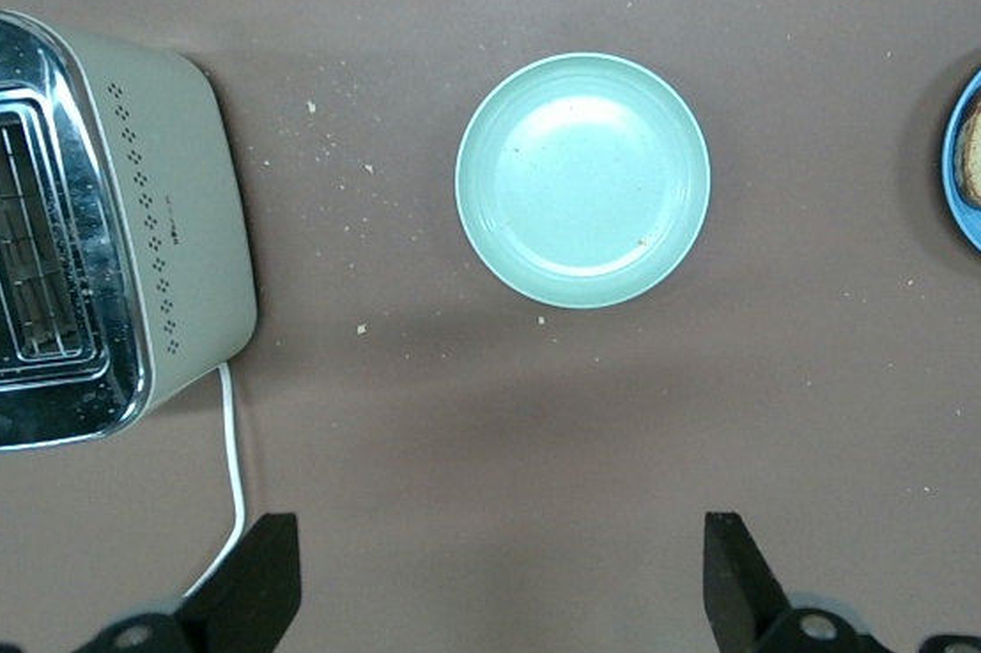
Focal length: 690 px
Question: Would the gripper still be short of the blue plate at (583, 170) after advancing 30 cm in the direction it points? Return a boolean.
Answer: true

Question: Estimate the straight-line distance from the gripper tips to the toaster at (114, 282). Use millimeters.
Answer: 328 mm

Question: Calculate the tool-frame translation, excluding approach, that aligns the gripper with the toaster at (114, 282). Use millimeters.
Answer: left: 236 mm, up: 34 mm

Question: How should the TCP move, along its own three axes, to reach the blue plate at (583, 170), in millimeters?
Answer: right: 38 mm, up: 105 mm, forward: 397 mm

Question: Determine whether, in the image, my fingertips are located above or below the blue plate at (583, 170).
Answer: below

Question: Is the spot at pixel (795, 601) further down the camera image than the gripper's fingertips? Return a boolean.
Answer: true

